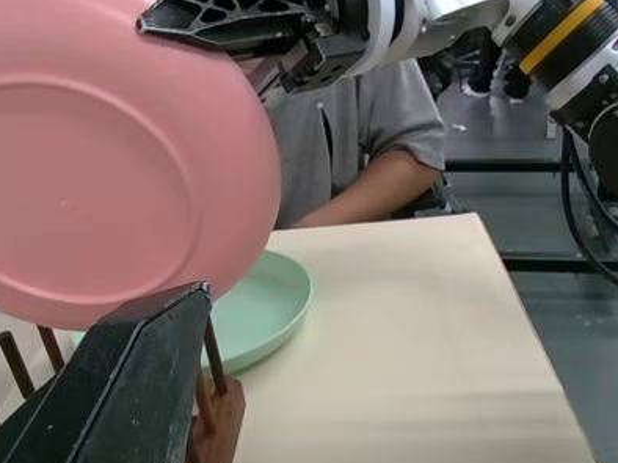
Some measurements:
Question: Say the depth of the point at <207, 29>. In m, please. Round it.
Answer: Maybe 0.26 m.

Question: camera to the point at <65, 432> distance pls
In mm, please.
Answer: 64 mm.

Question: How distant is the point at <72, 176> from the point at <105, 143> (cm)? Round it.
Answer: Straight line: 2 cm.

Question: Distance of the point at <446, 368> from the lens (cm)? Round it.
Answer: Looks like 42 cm.

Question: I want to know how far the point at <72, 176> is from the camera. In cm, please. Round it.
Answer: 26 cm or so.

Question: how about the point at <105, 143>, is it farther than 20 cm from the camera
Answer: yes

